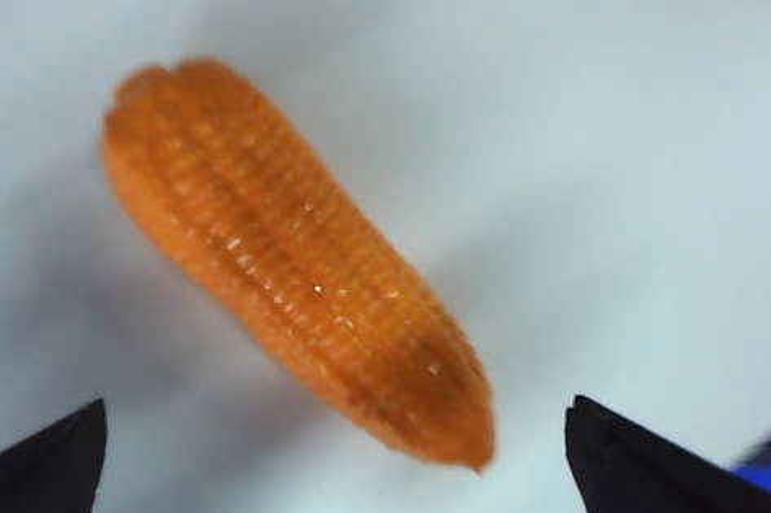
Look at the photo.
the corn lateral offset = 0.011 metres to the left
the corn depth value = 0.185 metres
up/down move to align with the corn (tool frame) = 0.010 metres up
